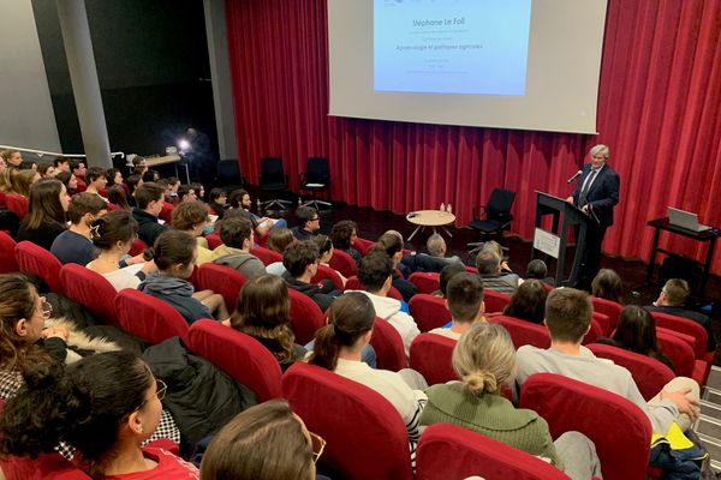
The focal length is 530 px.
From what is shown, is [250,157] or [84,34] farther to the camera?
[250,157]

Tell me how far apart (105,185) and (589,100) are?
5486mm

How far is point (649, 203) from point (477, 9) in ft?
10.1

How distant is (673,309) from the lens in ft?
11.2

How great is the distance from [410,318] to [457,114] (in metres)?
4.82

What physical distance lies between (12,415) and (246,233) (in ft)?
7.96

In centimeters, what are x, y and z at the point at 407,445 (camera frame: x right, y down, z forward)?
(15, 67, 172)

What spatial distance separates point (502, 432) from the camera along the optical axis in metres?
1.66

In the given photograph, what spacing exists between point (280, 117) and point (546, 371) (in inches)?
313

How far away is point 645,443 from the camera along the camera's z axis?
70.7 inches

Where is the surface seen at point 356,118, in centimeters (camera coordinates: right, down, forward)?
(-7, -192, 827)

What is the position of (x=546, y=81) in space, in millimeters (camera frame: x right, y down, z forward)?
(2190, -1879, 6215)

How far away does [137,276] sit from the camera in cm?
313

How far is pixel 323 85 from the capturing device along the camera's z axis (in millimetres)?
8578

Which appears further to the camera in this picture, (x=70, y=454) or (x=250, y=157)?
(x=250, y=157)

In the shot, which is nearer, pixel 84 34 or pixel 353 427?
pixel 353 427

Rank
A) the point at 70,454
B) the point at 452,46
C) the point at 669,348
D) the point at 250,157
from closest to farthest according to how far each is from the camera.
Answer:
the point at 70,454 → the point at 669,348 → the point at 452,46 → the point at 250,157

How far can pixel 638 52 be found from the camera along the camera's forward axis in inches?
222

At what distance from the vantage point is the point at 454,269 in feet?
11.3

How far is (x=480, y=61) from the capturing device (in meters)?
6.64

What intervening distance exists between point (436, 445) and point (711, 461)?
2123mm

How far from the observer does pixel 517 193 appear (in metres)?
7.05

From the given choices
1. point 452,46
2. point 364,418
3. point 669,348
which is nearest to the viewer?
point 364,418
